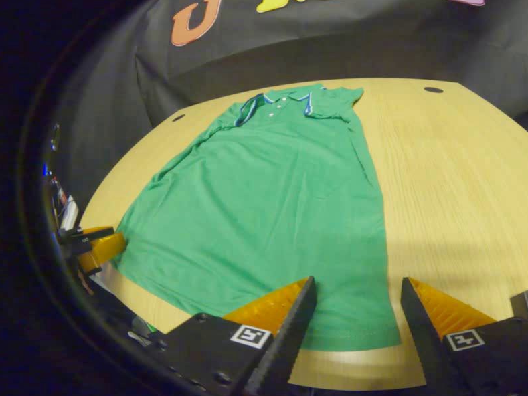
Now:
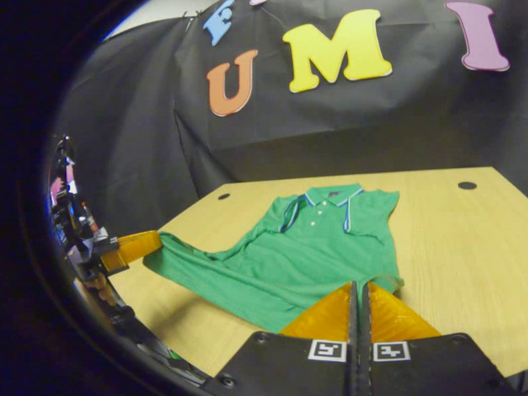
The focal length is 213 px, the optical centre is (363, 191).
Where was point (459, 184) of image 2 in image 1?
[425, 88]
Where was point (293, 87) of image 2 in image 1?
[260, 8]
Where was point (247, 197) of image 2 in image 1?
[202, 112]
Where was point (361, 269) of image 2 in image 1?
[324, 144]
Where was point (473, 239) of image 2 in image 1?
[445, 126]
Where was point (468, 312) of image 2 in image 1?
[455, 183]
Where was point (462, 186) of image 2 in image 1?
[428, 90]
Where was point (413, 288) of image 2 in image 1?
[387, 158]
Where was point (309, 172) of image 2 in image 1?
[268, 83]
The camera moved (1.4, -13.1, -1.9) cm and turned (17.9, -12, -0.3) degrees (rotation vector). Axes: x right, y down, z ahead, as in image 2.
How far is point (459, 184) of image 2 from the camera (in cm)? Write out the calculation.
Match in image 1: (425, 88)
Lens distortion: too large to triangulate
Depth by eye ≈ 57.4 cm
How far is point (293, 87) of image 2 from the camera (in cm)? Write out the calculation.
Match in image 1: (260, 8)
Lens distortion: too large to triangulate
Depth by eye ≈ 61.7 cm
